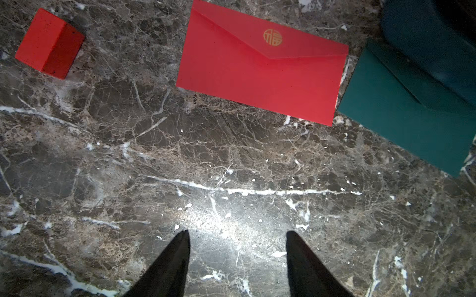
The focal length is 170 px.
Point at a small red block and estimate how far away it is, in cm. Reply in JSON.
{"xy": [49, 43], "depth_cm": 17.9}
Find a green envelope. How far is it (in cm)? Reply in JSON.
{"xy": [401, 120], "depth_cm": 24.7}
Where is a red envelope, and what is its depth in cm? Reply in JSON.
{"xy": [257, 74], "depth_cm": 22.7}
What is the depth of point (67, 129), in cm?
20.8
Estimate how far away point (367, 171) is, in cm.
24.4
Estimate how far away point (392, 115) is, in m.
0.245
